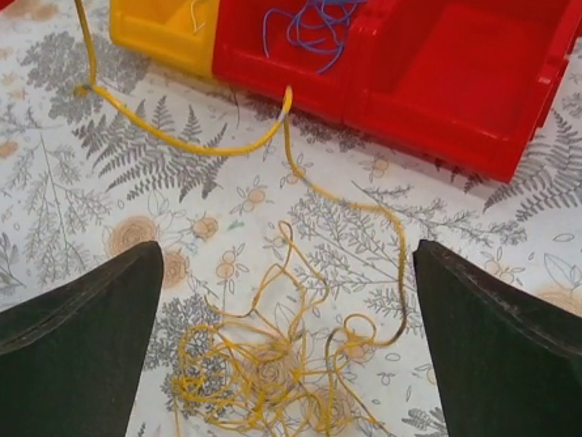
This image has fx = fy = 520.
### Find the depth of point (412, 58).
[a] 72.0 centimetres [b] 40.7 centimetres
[b] 40.7 centimetres

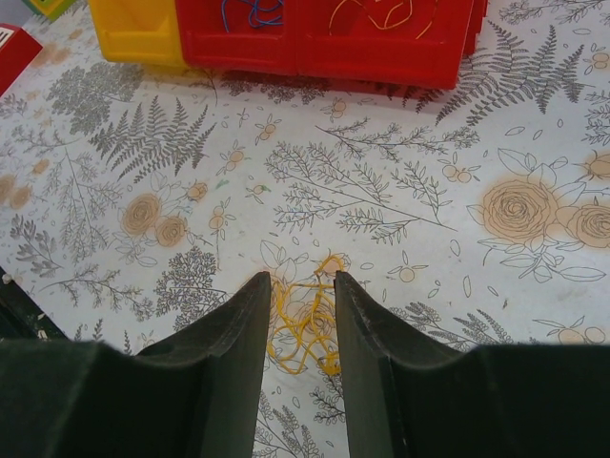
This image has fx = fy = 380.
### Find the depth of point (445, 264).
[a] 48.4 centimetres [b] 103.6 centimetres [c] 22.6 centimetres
[c] 22.6 centimetres

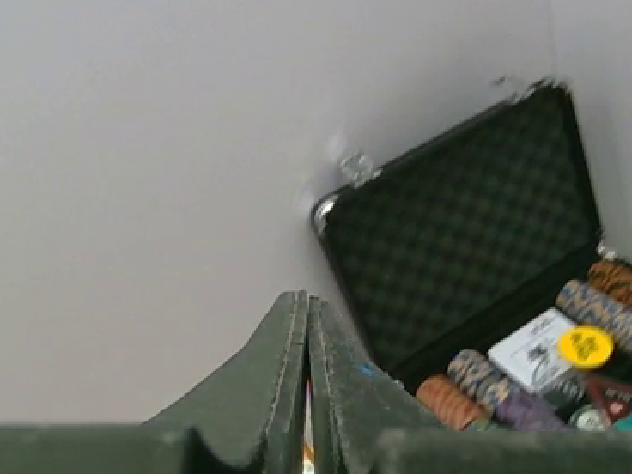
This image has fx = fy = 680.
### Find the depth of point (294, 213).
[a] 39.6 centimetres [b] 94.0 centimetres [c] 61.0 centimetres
[c] 61.0 centimetres

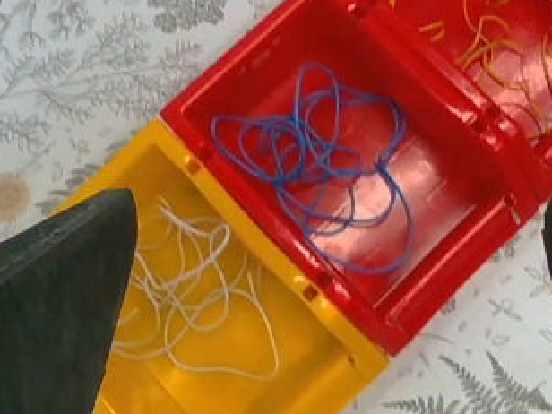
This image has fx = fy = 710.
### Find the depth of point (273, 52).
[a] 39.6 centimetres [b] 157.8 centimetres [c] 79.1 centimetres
[a] 39.6 centimetres

